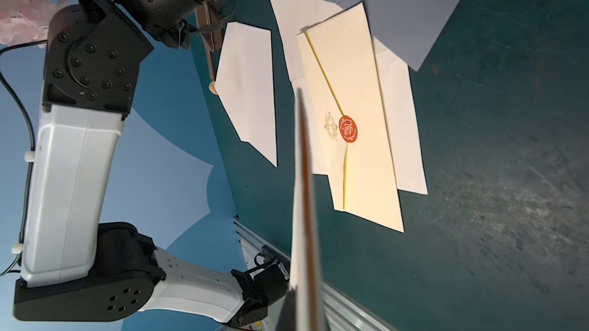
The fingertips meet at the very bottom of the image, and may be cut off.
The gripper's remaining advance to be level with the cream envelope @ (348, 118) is 23.6cm.
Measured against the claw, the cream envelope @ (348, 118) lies right.
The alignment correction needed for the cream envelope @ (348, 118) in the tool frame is 5.5cm right and 2.6cm down.
